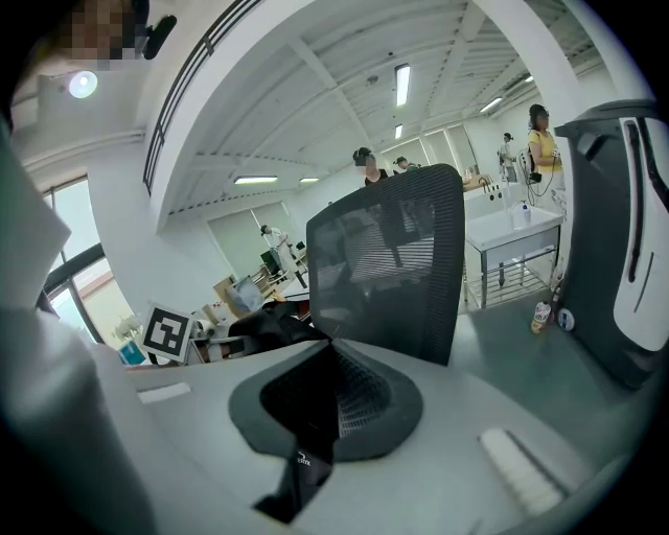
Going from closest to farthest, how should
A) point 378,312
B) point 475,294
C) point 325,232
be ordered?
1. point 378,312
2. point 325,232
3. point 475,294

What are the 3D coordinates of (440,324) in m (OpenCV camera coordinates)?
(0.141, 0.081, 0.175)

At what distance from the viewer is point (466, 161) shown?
3.83 m

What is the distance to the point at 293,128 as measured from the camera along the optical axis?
224.1 cm

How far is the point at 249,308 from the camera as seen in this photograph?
3335mm

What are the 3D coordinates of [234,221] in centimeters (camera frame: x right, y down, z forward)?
(-282.9, -121.3, 414.9)

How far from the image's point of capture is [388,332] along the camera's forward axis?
0.852ft

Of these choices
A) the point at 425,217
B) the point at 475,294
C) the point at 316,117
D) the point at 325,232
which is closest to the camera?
the point at 425,217

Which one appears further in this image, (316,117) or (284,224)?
(284,224)

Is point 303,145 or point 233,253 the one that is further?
point 233,253

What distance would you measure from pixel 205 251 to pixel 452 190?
447.8 centimetres

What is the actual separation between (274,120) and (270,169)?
70.79 inches

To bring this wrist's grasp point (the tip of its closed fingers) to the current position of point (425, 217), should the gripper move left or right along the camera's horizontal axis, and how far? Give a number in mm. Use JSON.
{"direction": "right", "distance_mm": 130}

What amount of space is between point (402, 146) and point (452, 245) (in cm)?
616.9

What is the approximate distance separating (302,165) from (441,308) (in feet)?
16.35

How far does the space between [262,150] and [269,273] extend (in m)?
3.31

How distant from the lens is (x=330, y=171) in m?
5.28

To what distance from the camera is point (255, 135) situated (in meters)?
1.95

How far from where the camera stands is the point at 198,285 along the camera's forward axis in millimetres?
2978

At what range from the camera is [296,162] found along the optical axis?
3831 mm

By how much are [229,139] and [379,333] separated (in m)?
2.85

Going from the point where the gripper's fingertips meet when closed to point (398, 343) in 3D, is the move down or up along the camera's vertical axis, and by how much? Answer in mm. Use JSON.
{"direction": "down", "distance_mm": 83}

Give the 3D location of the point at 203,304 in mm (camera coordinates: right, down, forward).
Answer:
(-2921, 962, 2982)

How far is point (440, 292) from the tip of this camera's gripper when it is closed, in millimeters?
160

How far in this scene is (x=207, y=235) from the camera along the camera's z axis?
11.029ft

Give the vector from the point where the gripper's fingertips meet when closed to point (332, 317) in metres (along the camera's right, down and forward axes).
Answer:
(0.011, 0.105, 0.337)

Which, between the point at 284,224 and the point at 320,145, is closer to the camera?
the point at 320,145
